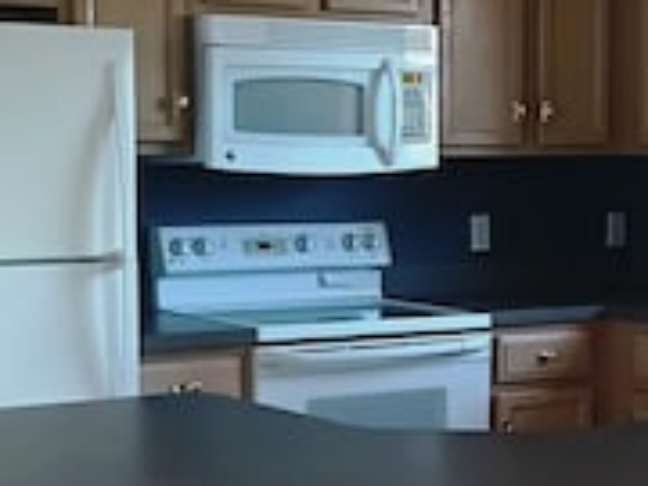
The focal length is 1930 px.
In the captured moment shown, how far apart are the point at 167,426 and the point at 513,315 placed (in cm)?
228

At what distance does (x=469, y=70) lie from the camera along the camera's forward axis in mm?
5325

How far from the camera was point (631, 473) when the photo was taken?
2.41 metres

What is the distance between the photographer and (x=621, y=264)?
237 inches

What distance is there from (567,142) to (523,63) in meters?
0.27

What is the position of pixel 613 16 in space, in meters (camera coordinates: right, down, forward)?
(0.84, -0.66, 5.56)

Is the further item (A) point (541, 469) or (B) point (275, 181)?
(B) point (275, 181)

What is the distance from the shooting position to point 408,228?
5630 mm

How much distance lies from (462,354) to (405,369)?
18 centimetres

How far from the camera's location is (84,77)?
4.32 metres

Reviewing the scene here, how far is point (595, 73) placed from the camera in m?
5.53

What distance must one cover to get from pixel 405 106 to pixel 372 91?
4.4 inches

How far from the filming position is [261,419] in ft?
9.58

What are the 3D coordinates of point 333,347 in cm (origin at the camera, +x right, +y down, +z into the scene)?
(2, 26, 473)

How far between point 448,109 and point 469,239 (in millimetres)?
581

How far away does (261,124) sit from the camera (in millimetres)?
4909

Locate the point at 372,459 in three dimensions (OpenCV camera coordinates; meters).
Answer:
(0.06, 0.28, 2.54)

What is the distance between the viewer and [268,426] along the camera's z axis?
2848mm

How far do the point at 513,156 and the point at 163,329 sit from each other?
144cm

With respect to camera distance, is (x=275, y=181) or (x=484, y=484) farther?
(x=275, y=181)
